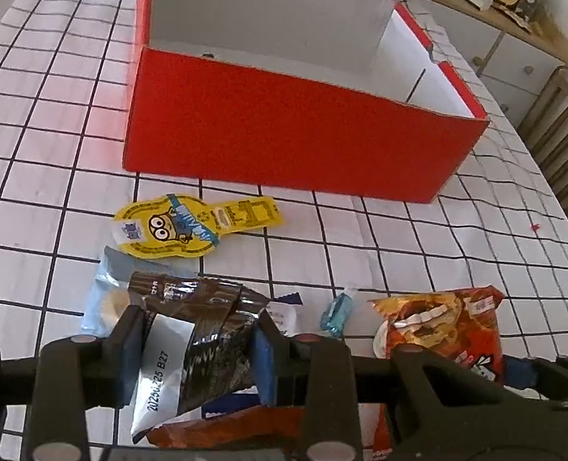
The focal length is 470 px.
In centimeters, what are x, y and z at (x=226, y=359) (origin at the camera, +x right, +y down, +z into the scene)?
(-1.5, 3.6, 12.5)

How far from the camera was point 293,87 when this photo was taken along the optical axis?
0.919 ft

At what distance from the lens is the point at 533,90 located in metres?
1.120

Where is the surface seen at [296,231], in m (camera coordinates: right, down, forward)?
(0.009, 0.001, 0.345)

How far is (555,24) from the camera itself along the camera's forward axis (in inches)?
43.88

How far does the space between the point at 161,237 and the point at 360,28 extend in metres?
0.341

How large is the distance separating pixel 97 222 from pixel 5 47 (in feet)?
0.754

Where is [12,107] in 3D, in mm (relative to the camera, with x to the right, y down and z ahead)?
(-214, -99, 319)

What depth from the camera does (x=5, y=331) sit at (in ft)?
0.721

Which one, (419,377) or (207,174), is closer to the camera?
(419,377)

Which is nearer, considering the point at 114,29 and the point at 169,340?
the point at 169,340

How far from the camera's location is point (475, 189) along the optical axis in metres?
0.472

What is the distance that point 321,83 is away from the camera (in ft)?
0.923

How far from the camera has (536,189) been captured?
52.7 centimetres

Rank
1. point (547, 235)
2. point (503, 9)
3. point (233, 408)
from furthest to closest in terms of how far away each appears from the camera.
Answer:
point (503, 9) > point (547, 235) > point (233, 408)

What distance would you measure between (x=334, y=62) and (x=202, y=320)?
0.449m

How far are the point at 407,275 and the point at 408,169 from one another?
3.33 inches

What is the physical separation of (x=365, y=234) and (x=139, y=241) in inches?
7.04

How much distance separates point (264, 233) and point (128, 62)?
0.219 meters

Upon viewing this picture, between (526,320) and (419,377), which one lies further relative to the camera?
(526,320)

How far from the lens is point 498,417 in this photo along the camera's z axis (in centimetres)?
7.0

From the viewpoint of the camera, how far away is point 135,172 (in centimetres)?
32.4

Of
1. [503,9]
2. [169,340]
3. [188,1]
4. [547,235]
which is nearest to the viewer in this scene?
[169,340]
